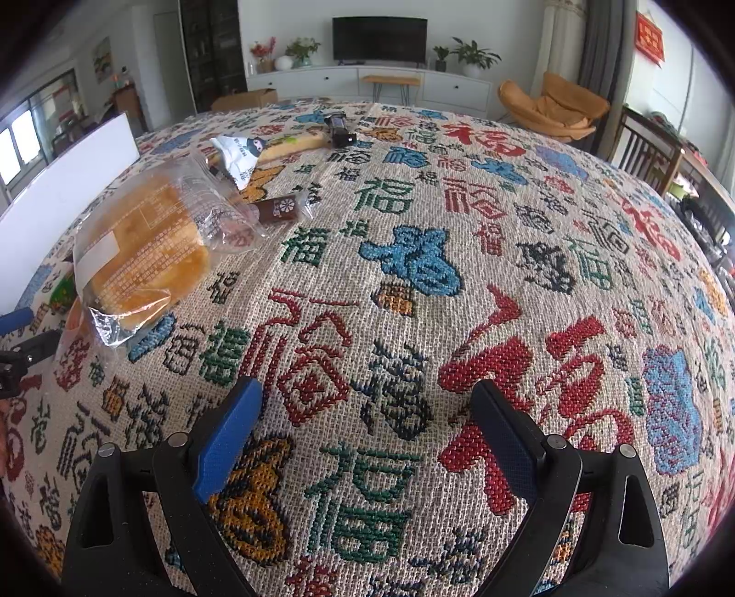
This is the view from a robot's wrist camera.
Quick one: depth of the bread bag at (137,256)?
Roughly 10.4 cm
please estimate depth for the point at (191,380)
Roughly 11.6 cm
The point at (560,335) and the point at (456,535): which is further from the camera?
The point at (560,335)
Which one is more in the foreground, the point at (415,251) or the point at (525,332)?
The point at (525,332)
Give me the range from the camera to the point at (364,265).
Roughly 16.0 cm
